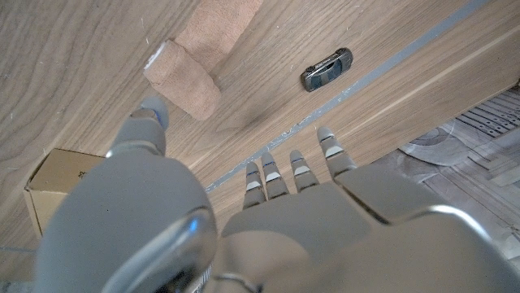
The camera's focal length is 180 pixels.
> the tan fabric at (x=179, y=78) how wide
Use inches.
roughly 2.0 in
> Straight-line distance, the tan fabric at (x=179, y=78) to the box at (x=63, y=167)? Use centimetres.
roughly 23.1 cm
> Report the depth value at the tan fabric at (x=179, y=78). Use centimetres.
roughly 19.3 cm
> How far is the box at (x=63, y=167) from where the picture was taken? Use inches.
roughly 10.4 in
